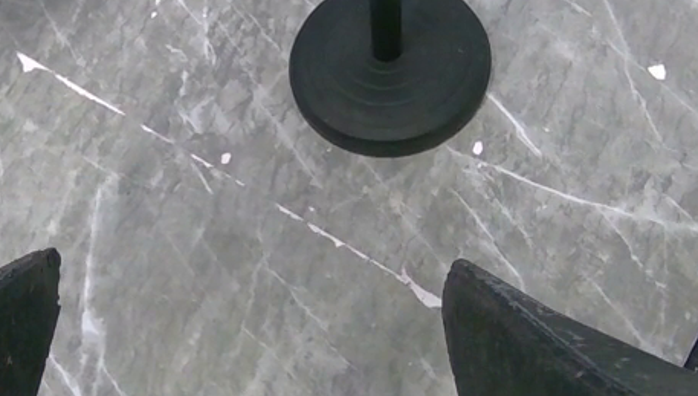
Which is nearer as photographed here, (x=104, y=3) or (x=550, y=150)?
(x=550, y=150)

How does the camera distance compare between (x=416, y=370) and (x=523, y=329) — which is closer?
(x=523, y=329)

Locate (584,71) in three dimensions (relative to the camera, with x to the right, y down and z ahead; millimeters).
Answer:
(129, -71, 382)

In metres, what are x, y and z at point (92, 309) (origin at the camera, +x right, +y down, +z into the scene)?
(-0.144, 0.063, 0.357)

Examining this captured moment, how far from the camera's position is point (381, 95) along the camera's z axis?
371 mm

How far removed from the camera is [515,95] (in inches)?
15.01

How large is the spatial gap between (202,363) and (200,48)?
0.645 ft

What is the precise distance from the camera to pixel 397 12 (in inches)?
13.51

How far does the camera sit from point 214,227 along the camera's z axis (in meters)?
0.369

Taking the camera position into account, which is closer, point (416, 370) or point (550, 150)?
point (416, 370)

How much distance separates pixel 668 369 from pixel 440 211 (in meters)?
0.270

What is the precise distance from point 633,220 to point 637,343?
6.1 centimetres

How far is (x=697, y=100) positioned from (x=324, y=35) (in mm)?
204

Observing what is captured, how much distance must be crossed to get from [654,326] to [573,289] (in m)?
0.039

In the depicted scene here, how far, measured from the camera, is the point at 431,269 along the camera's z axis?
1.146 ft

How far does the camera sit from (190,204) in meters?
0.374

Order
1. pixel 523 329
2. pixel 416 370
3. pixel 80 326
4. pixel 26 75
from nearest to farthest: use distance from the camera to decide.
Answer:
1. pixel 523 329
2. pixel 416 370
3. pixel 80 326
4. pixel 26 75

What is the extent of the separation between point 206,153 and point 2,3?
0.205m

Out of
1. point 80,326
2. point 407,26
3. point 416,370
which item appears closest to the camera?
point 416,370

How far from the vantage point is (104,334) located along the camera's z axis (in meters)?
0.351

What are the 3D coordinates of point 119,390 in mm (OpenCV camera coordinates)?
(-122, 102, 340)

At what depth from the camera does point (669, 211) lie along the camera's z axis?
350 millimetres

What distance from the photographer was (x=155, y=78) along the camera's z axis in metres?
0.408
